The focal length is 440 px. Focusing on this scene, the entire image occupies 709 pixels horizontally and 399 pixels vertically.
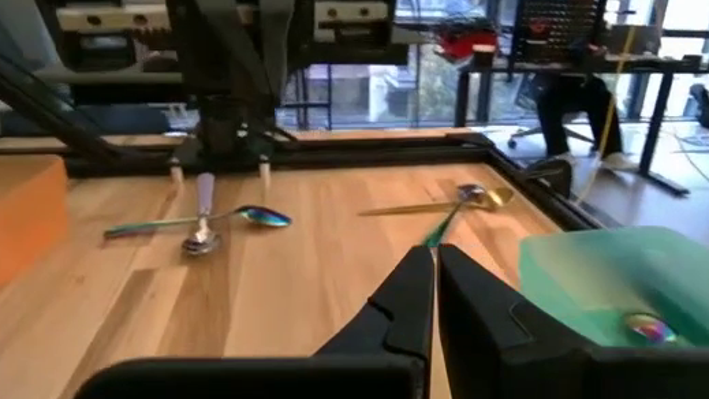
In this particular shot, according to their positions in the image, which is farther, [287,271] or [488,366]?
[287,271]

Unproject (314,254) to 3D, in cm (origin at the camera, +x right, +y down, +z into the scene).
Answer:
(-3.5, 5.0, 41.1)

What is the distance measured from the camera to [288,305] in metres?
0.343

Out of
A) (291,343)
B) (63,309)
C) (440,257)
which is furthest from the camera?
(63,309)

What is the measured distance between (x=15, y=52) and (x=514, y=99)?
3.097 metres

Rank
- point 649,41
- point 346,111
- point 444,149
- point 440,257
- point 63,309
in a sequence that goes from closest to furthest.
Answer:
point 440,257
point 63,309
point 444,149
point 649,41
point 346,111

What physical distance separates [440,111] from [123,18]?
10.706 feet

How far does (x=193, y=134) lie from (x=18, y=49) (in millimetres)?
1839

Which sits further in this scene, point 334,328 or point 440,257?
point 334,328

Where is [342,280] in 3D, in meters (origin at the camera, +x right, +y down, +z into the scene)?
(-0.009, 0.067, 0.372)

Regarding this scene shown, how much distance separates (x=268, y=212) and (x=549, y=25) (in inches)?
78.87

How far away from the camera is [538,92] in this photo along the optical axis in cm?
288.8

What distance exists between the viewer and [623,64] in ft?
7.115

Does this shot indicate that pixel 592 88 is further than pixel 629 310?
Yes

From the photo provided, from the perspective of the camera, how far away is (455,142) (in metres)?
0.670

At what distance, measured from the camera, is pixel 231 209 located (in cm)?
49.5

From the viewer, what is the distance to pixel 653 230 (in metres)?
0.309

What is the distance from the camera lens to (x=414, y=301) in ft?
0.240

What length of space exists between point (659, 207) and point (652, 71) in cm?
75.8

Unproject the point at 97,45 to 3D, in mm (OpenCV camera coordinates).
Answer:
(-135, -81, 242)

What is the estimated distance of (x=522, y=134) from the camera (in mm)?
3384

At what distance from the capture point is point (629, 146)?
3.017 meters

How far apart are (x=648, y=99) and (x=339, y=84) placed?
2423 millimetres
